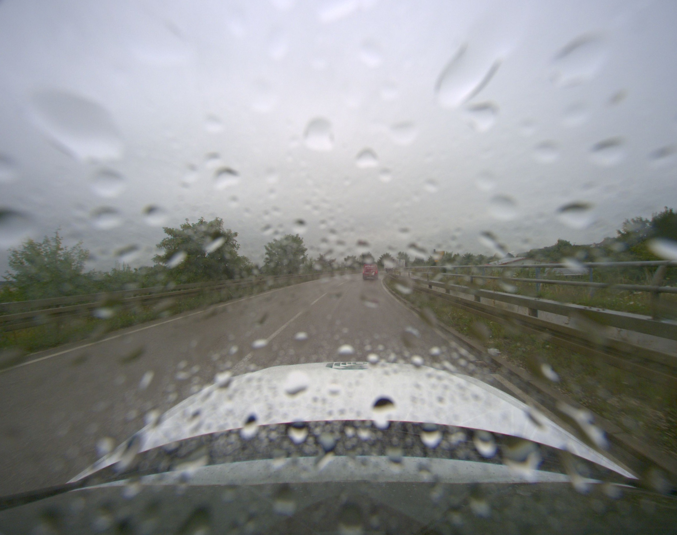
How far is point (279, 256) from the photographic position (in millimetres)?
30923

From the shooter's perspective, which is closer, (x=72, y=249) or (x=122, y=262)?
(x=72, y=249)

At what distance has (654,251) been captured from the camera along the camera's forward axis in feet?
69.6

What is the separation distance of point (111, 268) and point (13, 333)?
317 inches

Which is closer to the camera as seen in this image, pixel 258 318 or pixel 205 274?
pixel 258 318

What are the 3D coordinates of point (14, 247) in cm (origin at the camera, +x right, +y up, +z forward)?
(-1272, 70, 981)

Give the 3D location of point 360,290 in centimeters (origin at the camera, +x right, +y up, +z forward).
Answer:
(114, -162, 1676)

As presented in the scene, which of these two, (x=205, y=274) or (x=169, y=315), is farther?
(x=205, y=274)

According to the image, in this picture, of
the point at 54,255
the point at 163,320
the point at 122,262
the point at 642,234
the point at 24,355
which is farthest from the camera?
the point at 642,234

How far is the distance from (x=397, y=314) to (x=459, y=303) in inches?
82.6

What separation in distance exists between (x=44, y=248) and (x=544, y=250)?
336 ft

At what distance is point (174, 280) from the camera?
15924 millimetres

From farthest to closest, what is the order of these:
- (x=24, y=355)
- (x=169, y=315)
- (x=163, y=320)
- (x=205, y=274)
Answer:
(x=205, y=274) → (x=169, y=315) → (x=163, y=320) → (x=24, y=355)

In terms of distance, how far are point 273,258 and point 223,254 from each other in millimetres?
14767

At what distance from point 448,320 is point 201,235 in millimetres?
17507

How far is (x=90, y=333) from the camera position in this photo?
5808 millimetres

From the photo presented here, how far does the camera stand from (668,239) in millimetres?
22505

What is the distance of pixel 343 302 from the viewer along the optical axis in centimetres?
1096

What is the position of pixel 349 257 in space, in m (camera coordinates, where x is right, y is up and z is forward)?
(1.77, 2.15, 68.77)

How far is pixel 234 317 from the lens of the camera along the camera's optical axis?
7818mm

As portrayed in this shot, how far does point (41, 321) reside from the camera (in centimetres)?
529

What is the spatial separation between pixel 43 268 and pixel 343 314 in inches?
459

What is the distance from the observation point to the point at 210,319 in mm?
7574
